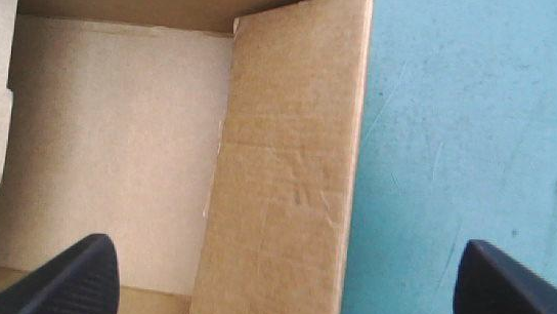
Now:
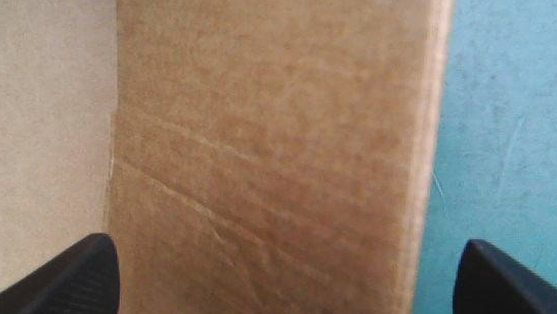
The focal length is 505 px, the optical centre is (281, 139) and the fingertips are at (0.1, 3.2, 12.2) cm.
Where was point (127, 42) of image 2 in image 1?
[236, 82]
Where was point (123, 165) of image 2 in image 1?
[226, 145]
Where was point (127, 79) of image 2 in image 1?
[233, 100]
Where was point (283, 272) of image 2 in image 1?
[307, 160]
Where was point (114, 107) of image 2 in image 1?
[224, 117]
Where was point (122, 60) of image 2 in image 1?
[232, 91]
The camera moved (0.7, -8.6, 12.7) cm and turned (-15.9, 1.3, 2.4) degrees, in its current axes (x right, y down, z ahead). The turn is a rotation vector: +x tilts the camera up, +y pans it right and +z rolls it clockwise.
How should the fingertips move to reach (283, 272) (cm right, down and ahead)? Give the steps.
Same point in image 1: (307, 160)
Lens distortion: small
Without the rotation = (307, 160) rotated by (15.9, -1.3, -2.4) degrees = (294, 17)
Parallax in y = 17 − 272 = -255 px
Pixels from centre = 17 − 139 = -122 px
Depth = (focal length × move down − pixels from centre × move ahead) / parallax = (505 × (-8.6) − (-122) × 12.7) / (-255) = (-4343 − (-1549.4)) / (-255) = -2793.6 / (-255) = 11.0 cm
Right of the camera = (x − centre x) × depth / focal length = (283 − 281) × 11.0 / 505 = 0.0 cm
Down from the camera = (y − centre y) × depth / focal length = (272 − 139) × 11.0 / 505 = 2.9 cm
From the fingertips = (right, down, depth) − fingertips = (0.0, 2.9, 11.0) − (0.1, 3.2, 12.2) = (-0.1, -0.3, -1.2) cm
Would closing now pinch that exact spot? yes
